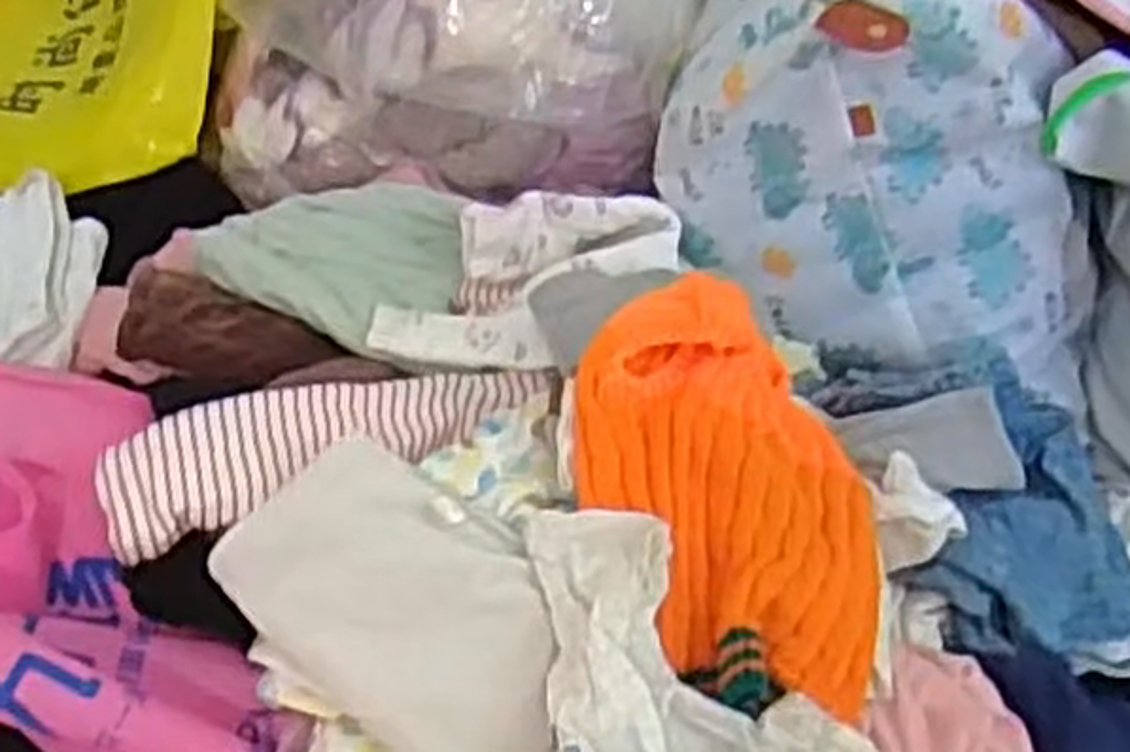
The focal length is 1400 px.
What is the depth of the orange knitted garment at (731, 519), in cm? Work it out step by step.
Edge pixels: (617, 308), (856, 724)
True span ≈ 29.2 cm
Apparent span = √((856 − 617)² + (724 − 308)²) = 480 px
Depth = focal length × true span / apparent span = 1400 × 29.2 / 480 = 85.2 cm
